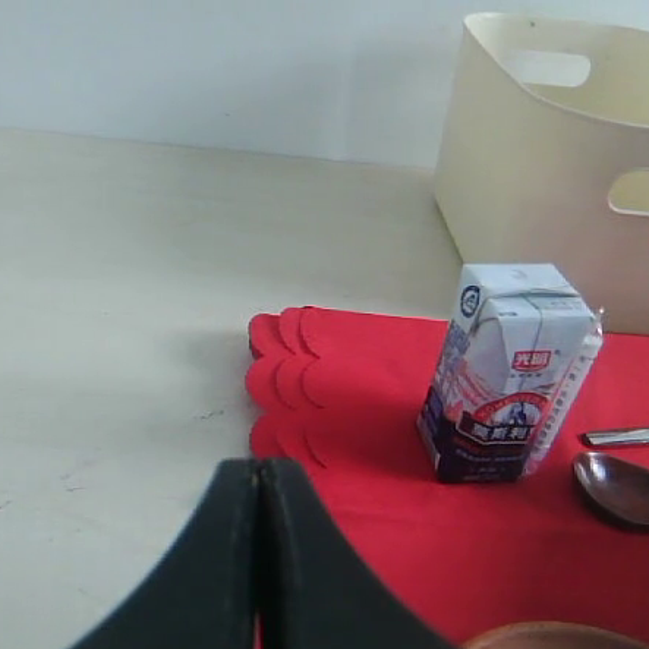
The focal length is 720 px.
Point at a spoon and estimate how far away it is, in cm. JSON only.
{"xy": [639, 497], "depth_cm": 34.8}
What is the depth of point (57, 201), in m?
0.571
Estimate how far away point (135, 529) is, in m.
0.324
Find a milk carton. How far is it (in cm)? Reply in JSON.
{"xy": [522, 333], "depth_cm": 29.3}
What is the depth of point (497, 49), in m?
0.584
